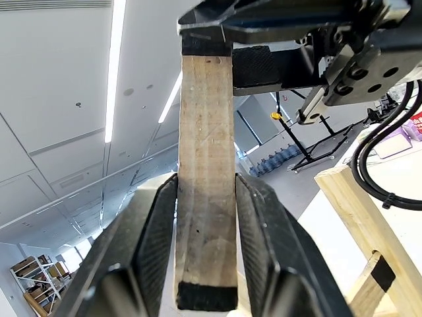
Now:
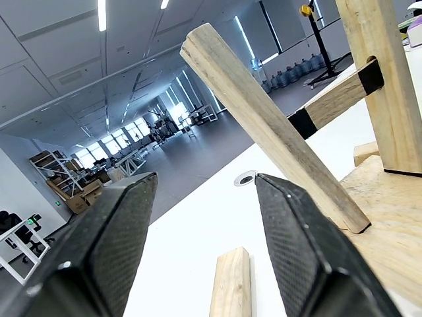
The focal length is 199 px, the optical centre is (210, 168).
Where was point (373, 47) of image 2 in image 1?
[375, 245]
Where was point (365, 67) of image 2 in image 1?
[376, 267]
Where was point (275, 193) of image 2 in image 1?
on the gripper
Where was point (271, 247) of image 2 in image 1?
on the gripper
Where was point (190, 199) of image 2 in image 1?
out of view
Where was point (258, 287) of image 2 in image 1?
out of view
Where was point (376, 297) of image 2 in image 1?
on the gripper
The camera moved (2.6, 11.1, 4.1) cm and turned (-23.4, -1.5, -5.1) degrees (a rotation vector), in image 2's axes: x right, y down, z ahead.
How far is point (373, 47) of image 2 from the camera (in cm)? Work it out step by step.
Same point in image 1: (375, 245)
Lens distortion: small
Corrected for the turn = (375, 245) rotated by (23.4, 1.5, 5.1) degrees = (366, 174)
Shift in y = 174 - 47 = 127 px
Pixels from centre = 174 - 168 = 6 px
Depth = (focal length * move down - pixels from centre * move ahead) / shift = (199 * 11.1 - 6 * 4.1) / 127 = (2208.9 - 24.6) / 127 = 2184.3 / 127 = 17.2 cm
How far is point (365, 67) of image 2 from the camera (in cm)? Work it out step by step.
Same point in image 1: (376, 267)
Lens distortion: small
Corrected for the turn = (376, 267) rotated by (23.4, 1.5, 5.1) degrees = (360, 192)
Shift in y = 192 - 67 = 125 px
Pixels from centre = 192 - 168 = 24 px
Depth = (focal length * move down - pixels from centre * move ahead) / shift = (199 * 11.1 - 24 * 4.1) / 125 = (2208.9 - 98.4) / 125 = 2110.5 / 125 = 16.9 cm
